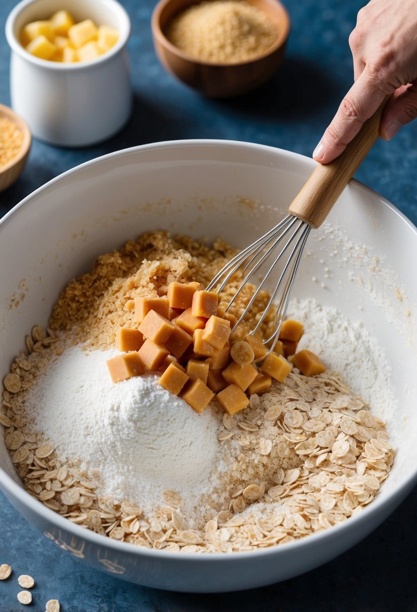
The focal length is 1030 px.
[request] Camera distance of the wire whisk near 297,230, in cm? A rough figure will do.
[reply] 66 cm.
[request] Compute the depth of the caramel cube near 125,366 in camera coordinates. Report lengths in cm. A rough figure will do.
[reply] 63 cm.
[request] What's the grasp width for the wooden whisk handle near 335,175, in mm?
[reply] 22 mm.
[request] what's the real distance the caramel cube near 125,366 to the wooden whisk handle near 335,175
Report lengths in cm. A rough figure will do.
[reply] 18 cm.
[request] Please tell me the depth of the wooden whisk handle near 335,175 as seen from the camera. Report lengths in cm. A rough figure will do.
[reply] 66 cm.
